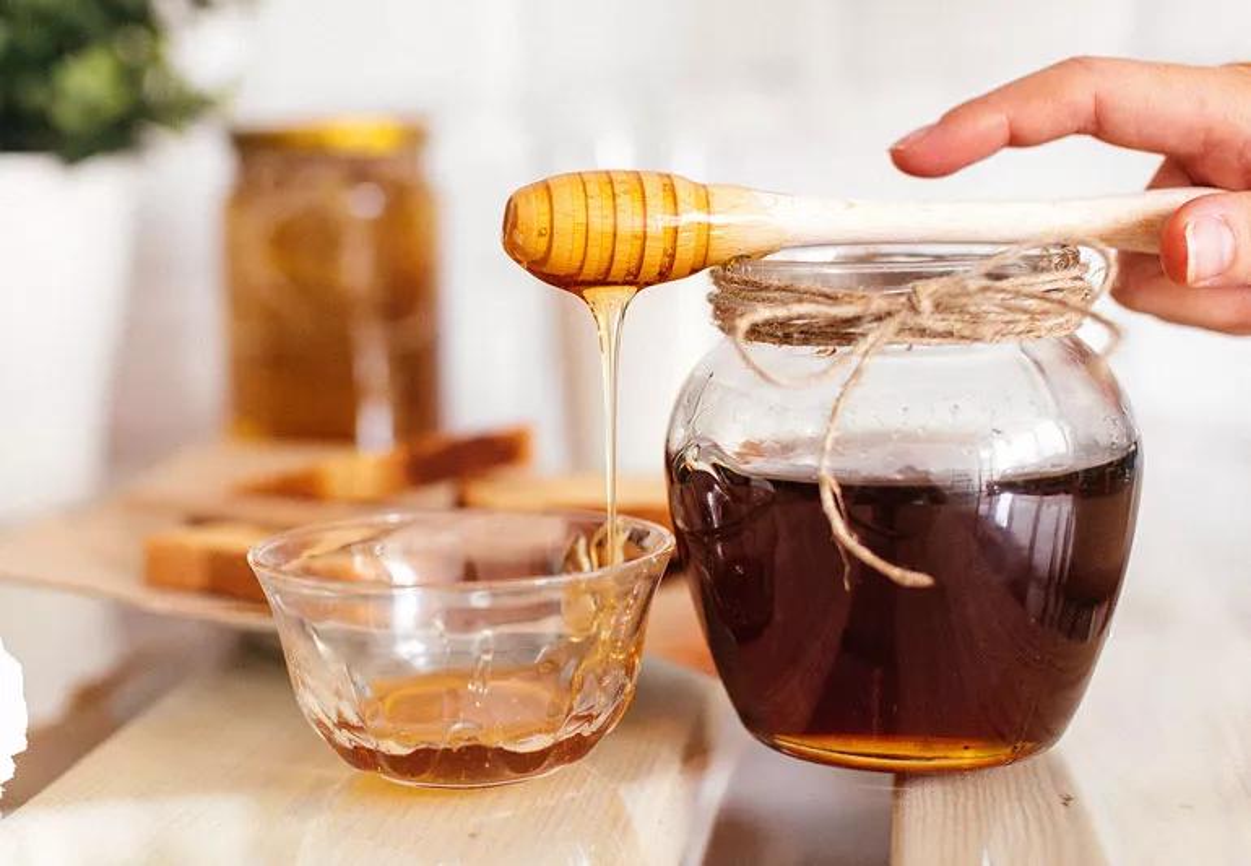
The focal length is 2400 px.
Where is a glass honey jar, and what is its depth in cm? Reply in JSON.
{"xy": [917, 504], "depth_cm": 50.5}
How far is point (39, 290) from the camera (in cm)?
82.5
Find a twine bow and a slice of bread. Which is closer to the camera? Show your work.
Twine bow: pixel (907, 320), depth: about 49.9 cm
Slice of bread: pixel (400, 467), depth: about 80.3 cm
Compare the depths: 49.9 < 80.3
Answer: twine bow
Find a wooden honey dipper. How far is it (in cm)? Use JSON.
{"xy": [762, 225], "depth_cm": 52.3}
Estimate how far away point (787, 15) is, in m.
0.97
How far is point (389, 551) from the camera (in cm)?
58.3
